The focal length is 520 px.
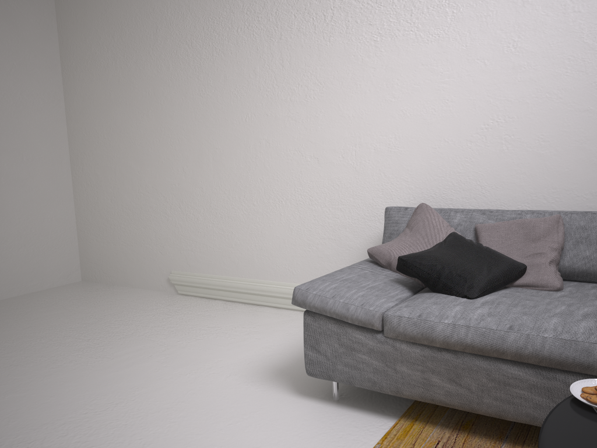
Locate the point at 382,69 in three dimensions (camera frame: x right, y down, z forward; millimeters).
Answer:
(378, -921, 3073)

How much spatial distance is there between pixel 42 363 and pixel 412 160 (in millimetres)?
2357

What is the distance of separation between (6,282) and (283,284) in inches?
96.5

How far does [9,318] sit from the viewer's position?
12.2 feet

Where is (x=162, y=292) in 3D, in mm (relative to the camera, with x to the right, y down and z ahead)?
(-1307, 566, 4306)

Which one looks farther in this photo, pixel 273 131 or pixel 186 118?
pixel 186 118

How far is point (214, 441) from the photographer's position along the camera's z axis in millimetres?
1943

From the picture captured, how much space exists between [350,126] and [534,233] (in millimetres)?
1359

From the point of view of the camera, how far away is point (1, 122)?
13.9 feet

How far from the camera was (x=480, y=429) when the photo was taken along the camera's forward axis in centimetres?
193

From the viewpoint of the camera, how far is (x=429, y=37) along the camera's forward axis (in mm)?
2905

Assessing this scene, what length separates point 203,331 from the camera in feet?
10.7

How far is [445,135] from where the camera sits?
9.60 ft

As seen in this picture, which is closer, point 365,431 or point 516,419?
point 516,419

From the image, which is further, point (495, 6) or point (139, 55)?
point (139, 55)

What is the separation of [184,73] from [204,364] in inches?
88.9

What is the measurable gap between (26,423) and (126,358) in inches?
28.1

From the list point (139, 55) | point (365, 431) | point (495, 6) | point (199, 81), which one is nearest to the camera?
point (365, 431)

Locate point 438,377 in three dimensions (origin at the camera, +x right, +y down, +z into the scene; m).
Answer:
(0.44, 0.56, 1.89)

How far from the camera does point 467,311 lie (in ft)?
6.22

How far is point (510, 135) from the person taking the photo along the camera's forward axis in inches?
108

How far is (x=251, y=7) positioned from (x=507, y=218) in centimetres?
223

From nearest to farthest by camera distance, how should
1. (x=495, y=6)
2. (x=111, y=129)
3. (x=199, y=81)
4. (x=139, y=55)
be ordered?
(x=495, y=6) → (x=199, y=81) → (x=139, y=55) → (x=111, y=129)
